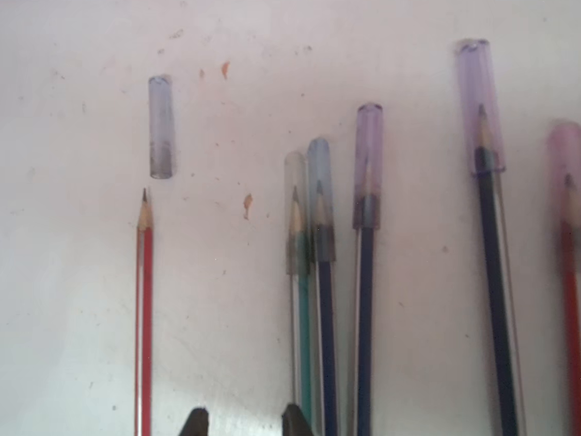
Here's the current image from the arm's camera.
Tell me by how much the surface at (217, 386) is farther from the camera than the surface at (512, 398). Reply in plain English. Close to 2.0 cm.
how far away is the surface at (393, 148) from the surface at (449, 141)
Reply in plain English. Straight line: 2.0 cm.
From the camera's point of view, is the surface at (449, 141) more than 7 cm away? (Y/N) Y
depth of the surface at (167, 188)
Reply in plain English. 16.4 cm from the camera.
